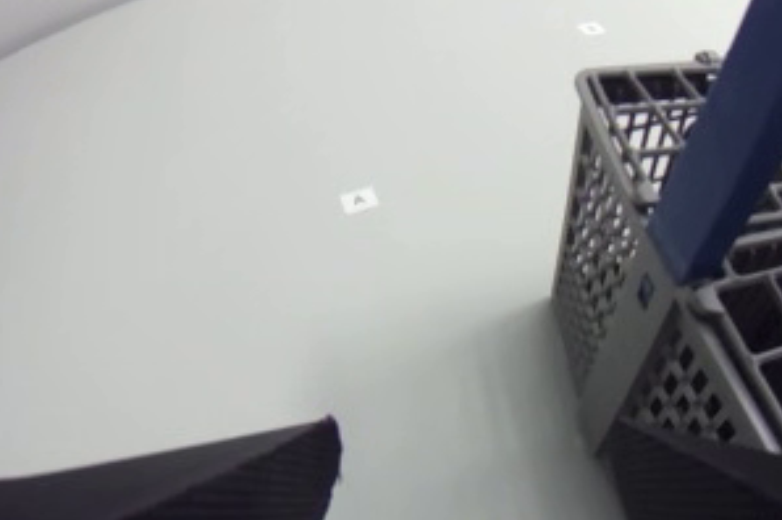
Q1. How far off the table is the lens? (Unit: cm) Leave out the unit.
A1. 22.3

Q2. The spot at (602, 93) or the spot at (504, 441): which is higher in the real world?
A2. spot at (602, 93)

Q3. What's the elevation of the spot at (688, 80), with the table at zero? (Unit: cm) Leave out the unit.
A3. 12.0

